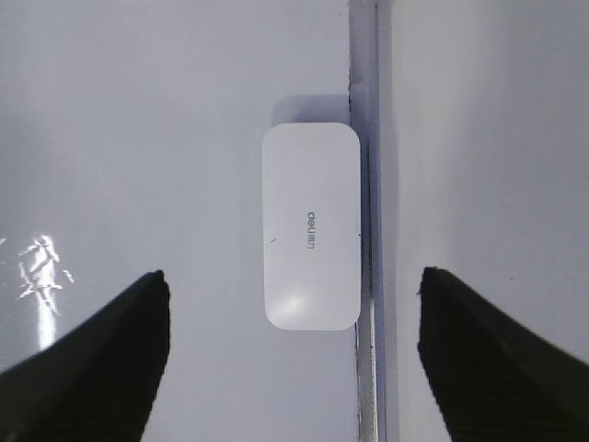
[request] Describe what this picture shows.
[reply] A white rounded rectangular object with small deli lettering lies on a pale, glossy surface beside a long vertical seam, with two dark gripper fingers at the lower edges.
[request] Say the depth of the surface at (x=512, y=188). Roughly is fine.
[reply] approx. 30 cm
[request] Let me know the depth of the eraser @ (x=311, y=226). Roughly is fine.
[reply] approx. 27 cm
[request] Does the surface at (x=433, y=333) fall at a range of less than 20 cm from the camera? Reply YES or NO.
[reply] YES
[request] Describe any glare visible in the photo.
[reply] Bright reflections at the lower left
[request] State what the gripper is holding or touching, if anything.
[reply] Nothing
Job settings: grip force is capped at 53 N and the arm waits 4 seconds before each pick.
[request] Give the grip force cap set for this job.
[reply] 53 N
